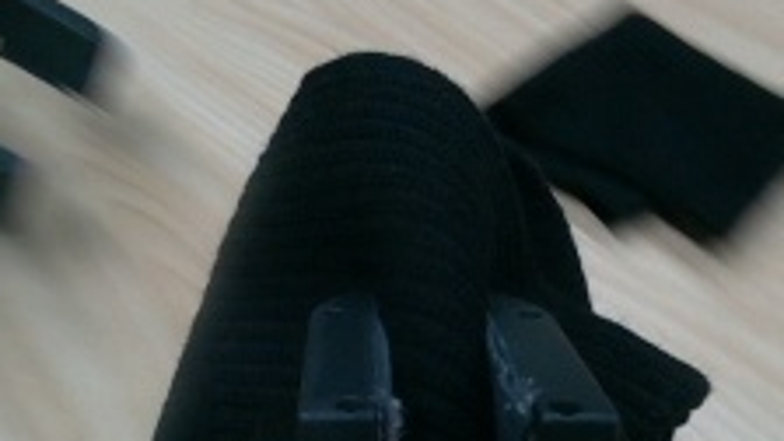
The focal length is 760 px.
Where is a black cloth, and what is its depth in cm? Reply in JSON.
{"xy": [652, 131], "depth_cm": 25.7}
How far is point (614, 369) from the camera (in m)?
0.131
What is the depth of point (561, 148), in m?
0.260
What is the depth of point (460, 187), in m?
0.116
